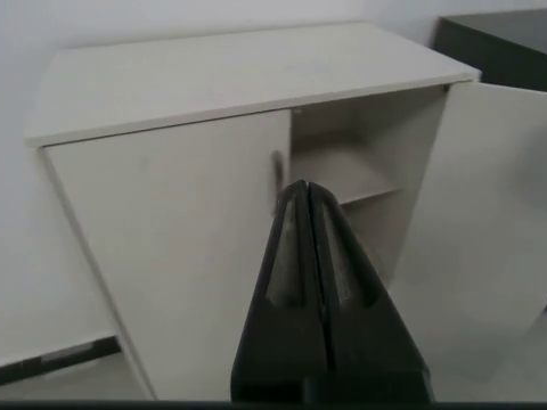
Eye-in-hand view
Query: From the point at (121, 85), how far is the point at (522, 269)?
1. 67.7 cm
2. 105.1 cm
Result: 1.
Query: Verify: the point at (500, 64) has smaller depth from the camera than the point at (223, 170).
1. No
2. Yes
Result: 1.
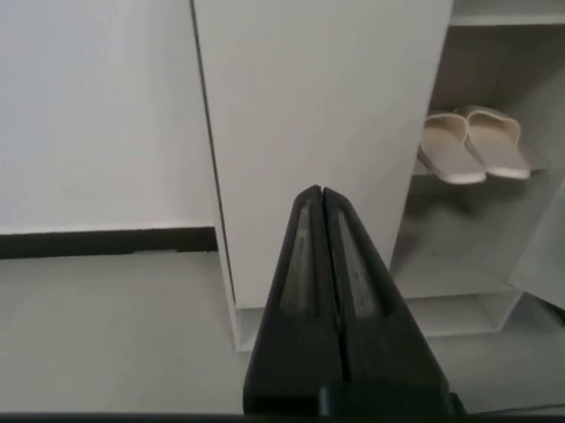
Query: From the point at (291, 33), how far is the point at (546, 353)?
1. 78.6 cm
2. 47.4 cm
3. 28.5 cm
4. 17.2 cm
Result: 1.
Query: Verify: the point at (551, 276) has smaller depth from the camera than the point at (39, 173).
1. Yes
2. No
Result: 1.
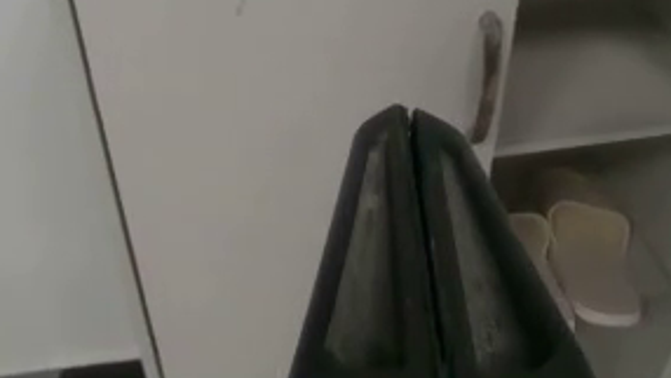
Query: From the point at (3, 73), how far is the point at (148, 135)?
1. 56.3 cm
2. 33.4 cm
Result: 2.
Query: Verify: the point at (667, 27) has smaller depth from the camera than the point at (148, 135).
1. No
2. Yes
Result: 1.
